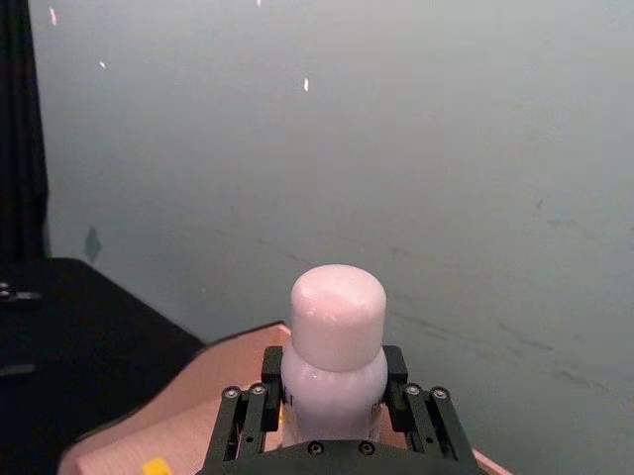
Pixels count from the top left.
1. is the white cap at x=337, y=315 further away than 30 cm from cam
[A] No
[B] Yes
A
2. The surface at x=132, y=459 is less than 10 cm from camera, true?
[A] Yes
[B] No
B
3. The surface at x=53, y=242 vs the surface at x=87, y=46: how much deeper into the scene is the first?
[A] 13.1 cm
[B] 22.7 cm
B
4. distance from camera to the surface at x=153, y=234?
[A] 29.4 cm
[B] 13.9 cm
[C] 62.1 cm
C
